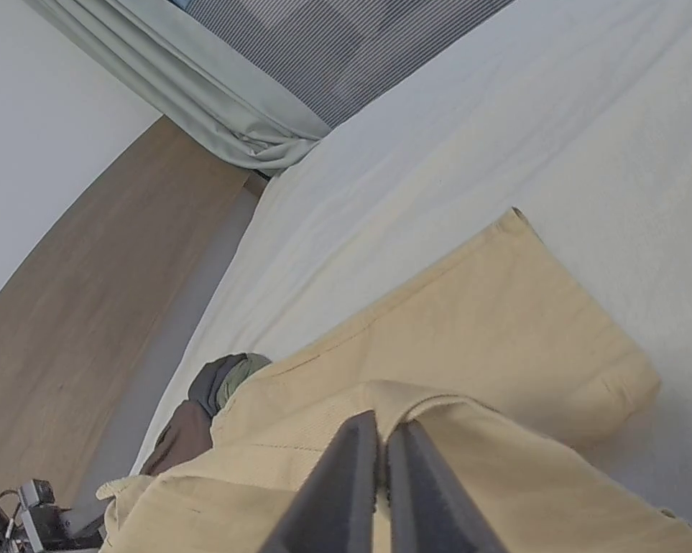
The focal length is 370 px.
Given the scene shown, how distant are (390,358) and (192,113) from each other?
111.8cm

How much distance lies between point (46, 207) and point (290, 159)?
78.1 cm

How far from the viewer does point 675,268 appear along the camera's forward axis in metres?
0.202

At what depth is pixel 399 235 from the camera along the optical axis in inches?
19.74

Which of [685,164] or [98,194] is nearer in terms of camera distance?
[685,164]

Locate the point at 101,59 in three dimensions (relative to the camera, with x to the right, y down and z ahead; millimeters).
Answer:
(-874, -717, 1039)

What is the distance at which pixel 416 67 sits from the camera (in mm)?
1077

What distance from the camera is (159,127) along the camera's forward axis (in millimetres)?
1164

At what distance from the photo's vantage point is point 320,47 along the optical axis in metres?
1.088

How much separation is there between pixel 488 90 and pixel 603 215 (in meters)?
0.374

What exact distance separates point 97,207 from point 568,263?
1.156 metres

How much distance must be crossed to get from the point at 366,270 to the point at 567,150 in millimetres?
299

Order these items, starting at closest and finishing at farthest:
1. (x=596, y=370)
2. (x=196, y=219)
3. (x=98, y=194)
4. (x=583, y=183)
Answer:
(x=596, y=370), (x=583, y=183), (x=98, y=194), (x=196, y=219)

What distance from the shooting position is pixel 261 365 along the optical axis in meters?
0.557

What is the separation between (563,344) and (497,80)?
19.16 inches

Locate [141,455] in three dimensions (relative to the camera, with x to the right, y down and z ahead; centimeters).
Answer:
(-47.1, 42.1, 78.0)

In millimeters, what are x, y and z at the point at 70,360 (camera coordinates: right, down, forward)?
(-685, 224, 817)

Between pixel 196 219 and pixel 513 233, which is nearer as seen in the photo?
pixel 513 233

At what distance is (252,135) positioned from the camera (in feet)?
3.957

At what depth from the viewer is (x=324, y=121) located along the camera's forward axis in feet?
4.223

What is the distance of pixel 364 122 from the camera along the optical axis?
3.181 feet

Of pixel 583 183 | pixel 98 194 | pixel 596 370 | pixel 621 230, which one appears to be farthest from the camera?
pixel 98 194
